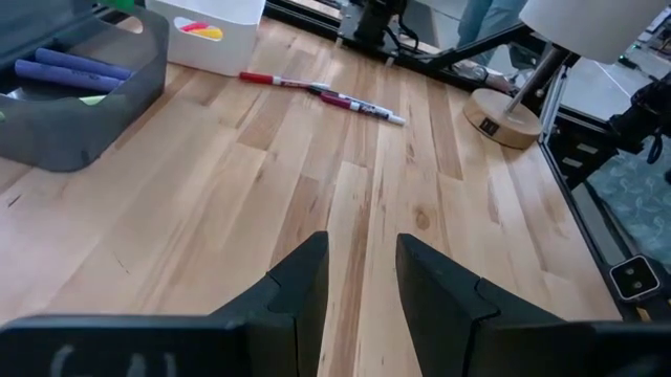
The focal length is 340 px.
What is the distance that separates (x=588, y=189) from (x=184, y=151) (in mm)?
2930

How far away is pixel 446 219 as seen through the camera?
1.367ft

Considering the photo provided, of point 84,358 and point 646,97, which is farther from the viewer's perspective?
point 646,97

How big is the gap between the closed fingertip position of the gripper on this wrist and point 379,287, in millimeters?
227

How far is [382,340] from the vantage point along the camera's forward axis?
288 millimetres

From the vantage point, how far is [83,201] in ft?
0.953

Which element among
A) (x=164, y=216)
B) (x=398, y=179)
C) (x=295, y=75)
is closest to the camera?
(x=164, y=216)

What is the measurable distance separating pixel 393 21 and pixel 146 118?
55.5 centimetres

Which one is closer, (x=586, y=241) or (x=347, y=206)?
(x=347, y=206)

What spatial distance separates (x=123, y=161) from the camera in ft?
1.085

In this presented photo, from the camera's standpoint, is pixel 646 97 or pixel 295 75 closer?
pixel 295 75

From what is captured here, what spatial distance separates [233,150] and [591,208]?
2.705 metres

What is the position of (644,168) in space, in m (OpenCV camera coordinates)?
(1.955, -0.147, 2.140)

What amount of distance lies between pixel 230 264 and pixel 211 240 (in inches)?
1.17

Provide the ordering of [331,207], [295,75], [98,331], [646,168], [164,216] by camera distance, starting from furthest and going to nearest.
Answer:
[646,168], [295,75], [331,207], [164,216], [98,331]

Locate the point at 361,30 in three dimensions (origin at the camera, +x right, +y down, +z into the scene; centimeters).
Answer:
(4.6, -31.1, 65.6)

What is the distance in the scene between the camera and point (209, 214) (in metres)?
0.321

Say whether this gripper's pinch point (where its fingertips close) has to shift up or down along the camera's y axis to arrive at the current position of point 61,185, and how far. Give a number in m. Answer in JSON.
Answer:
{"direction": "up", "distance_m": 0.024}

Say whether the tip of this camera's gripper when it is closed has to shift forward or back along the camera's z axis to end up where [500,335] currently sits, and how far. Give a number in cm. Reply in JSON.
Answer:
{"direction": "back", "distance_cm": 5.7}

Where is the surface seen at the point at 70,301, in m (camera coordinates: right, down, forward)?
(-0.189, 0.078, 0.237)

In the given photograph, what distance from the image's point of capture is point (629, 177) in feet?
7.287

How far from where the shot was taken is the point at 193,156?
14.28 inches

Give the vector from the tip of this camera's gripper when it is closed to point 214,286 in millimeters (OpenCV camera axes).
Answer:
(-111, 59, 166)

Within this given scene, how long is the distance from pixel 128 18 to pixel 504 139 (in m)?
0.591

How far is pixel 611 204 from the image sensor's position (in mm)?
2299

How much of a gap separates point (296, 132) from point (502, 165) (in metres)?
0.337

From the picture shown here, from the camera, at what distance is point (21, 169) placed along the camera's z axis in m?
0.293
